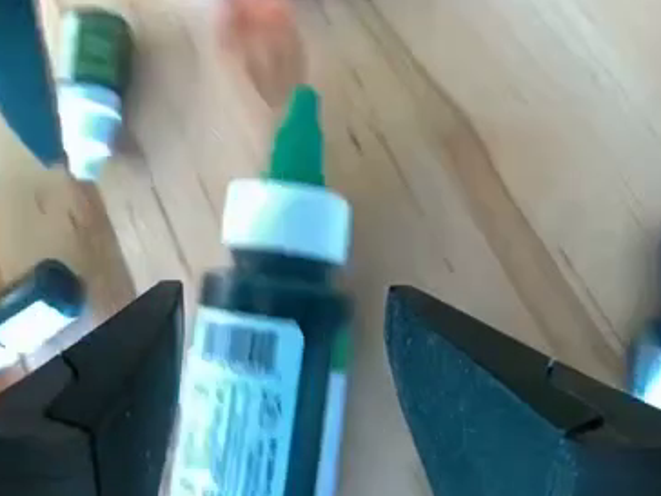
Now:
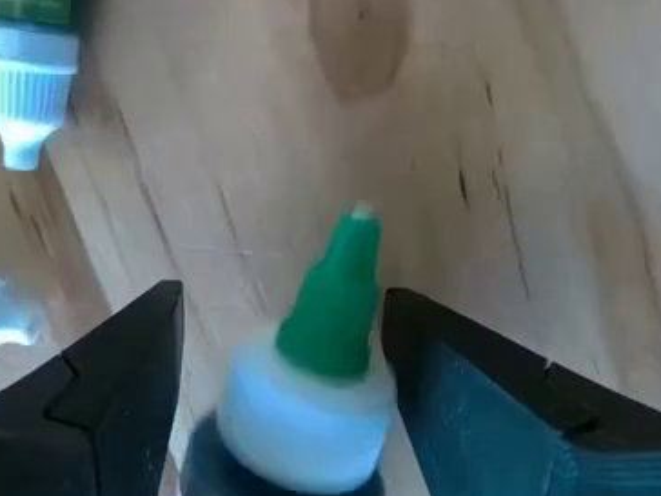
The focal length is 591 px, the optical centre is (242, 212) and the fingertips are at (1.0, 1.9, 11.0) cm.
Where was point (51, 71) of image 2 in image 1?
[106, 113]
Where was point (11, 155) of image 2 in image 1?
[81, 168]
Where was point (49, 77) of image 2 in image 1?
[105, 119]
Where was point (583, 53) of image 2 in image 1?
[409, 43]
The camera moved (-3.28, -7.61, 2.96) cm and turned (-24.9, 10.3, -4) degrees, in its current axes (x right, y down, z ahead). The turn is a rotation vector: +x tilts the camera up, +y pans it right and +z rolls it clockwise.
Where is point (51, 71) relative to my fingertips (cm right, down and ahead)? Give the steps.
Same point in image 1: (106, 113)
Lens distortion: small
Without the rotation = (106, 113) rotated by (24.9, -10.3, 4) degrees = (-36, -230)
Parallax in y = -230 - 71 = -301 px
Pixels from centre = -230 - 212 = -442 px
Depth = (focal length * move down - pixels from centre * move ahead) / parallax = (591 * (-7.61) - (-442) * 2.96) / (-301) = (-4497.51 - (-1308.32)) / (-301) = -3189.19 / (-301) = 10.6 cm
Right of the camera = (x - centre x) * depth / focal length = (51 - 242) * 10.6 / 591 = -3.4 cm
Down from the camera = (y - centre y) * depth / focal length = (71 - 212) * 10.6 / 591 = -2.5 cm
From the fingertips = (right, down, depth) - fingertips = (-3.4, -2.5, 10.6) - (1.0, 1.9, 11.0) = (-4.4, -4.4, -0.4) cm
If I closed now, would that point be between the fingertips? no
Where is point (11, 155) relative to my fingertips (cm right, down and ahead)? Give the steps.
Same point in image 1: (81, 168)
Lens distortion: small
Without the rotation = (81, 168) rotated by (24.9, -10.3, 4) degrees = (-63, -153)
Parallax in y = -153 - 155 = -308 px
Pixels from centre = -153 - 212 = -365 px
Depth = (focal length * move down - pixels from centre * move ahead) / parallax = (591 * (-7.61) - (-365) * 2.96) / (-308) = (-4497.51 - (-1080.4)) / (-308) = -3417.11 / (-308) = 11.1 cm
Right of the camera = (x - centre x) * depth / focal length = (11 - 242) * 11.1 / 591 = -4.3 cm
Down from the camera = (y - centre y) * depth / focal length = (155 - 212) * 11.1 / 591 = -1.1 cm
From the fingertips = (right, down, depth) - fingertips = (-4.3, -1.1, 11.1) - (1.0, 1.9, 11.0) = (-5.3, -3.0, 0.1) cm
If I closed now, would that point be between the fingertips? no
